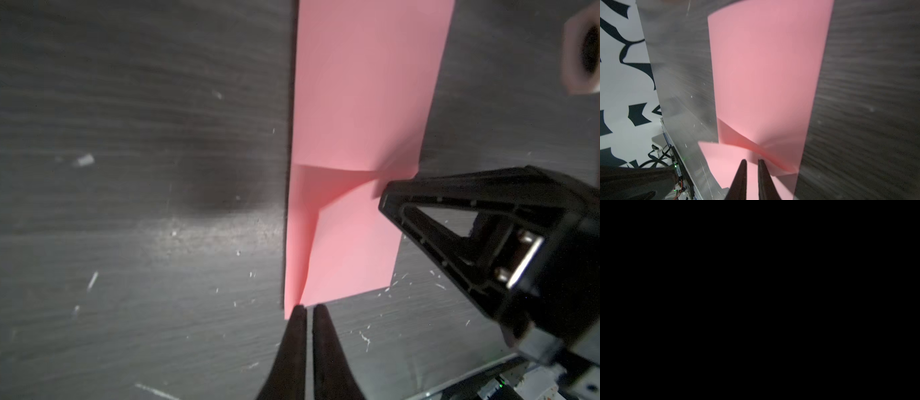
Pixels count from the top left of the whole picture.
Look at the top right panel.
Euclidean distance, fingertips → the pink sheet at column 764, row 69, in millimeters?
73 mm
